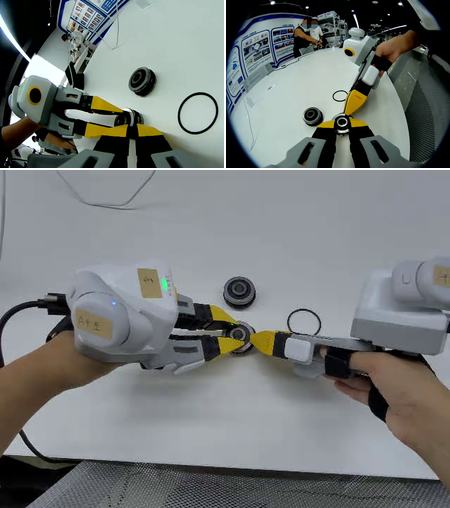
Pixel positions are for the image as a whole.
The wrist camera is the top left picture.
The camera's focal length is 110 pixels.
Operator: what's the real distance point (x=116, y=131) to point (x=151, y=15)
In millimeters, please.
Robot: approx. 343 millimeters
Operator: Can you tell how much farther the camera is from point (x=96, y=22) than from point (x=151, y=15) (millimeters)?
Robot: approx. 2472 millimeters
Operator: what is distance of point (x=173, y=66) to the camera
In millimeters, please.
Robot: approx. 129 millimeters
